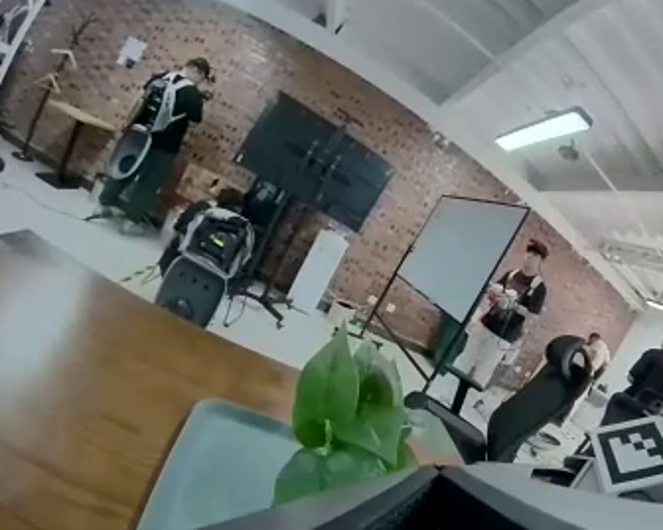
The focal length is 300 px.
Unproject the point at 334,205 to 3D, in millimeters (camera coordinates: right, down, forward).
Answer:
(17, -524, 2740)

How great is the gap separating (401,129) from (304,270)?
1951 mm

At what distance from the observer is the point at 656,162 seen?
5.215 feet

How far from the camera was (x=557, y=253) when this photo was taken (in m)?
3.54

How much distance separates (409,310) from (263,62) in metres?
3.38

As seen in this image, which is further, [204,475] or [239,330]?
[239,330]

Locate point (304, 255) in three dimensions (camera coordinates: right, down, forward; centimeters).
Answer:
(-29.1, -10.8, 342.4)

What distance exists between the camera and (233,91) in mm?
3263

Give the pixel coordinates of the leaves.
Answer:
[346, 397]

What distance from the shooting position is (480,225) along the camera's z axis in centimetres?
202.2

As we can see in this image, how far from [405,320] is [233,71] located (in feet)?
11.59

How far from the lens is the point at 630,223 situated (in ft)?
8.40

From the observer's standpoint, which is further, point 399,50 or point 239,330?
point 399,50

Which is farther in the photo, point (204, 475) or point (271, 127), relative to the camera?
point (271, 127)

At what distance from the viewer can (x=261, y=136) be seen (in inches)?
102.05

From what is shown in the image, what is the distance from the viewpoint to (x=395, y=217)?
3.52m

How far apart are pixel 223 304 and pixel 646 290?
6143 mm

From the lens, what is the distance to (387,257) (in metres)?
3.58
